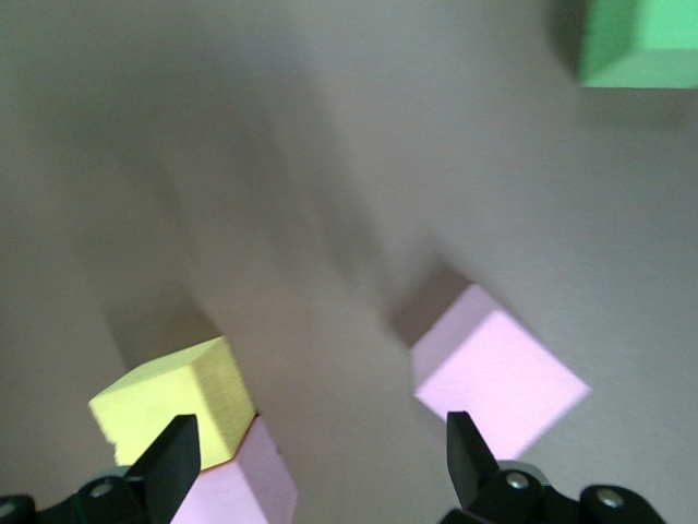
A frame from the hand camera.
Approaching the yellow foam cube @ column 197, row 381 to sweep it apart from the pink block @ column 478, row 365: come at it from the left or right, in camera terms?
right
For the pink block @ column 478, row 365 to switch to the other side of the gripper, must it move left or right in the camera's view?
left
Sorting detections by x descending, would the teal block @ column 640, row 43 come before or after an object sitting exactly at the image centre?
before
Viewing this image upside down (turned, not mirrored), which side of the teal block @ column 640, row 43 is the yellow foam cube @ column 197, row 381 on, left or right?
right
